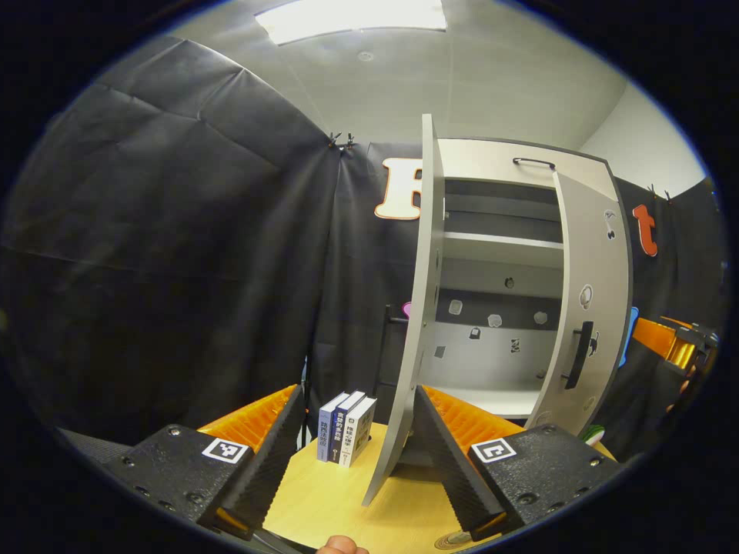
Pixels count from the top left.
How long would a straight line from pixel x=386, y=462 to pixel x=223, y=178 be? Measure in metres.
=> About 0.723 m.
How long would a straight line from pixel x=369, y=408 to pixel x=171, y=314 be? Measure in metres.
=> About 0.569 m.
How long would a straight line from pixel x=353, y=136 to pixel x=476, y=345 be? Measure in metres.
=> About 1.169 m.
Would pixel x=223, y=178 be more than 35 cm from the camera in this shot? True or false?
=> true
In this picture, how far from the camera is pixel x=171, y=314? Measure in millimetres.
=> Close to 382 mm.
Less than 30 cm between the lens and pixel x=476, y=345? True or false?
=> false
